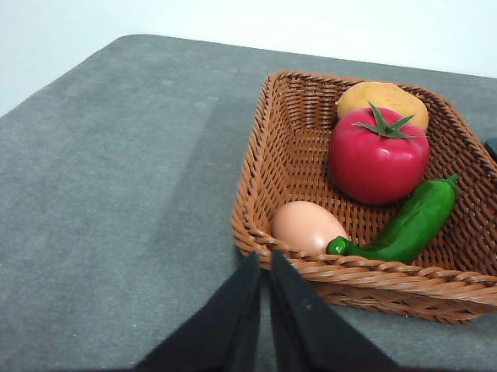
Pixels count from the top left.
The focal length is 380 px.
Prompt: How far must the end effector move forward until its tips are level with the tomato at pixel 378,169? (Unit: centimetres) Format: JSON
Response: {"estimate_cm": 16.4}

Prompt: The basket at pixel 470,274: nearer than 6cm to the end effector's fingertips? Format: JSON
Response: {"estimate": false}

Prompt: is it lined up with the tomato at pixel 378,169 within 5.1cm or not
Format: JSON
Response: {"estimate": false}

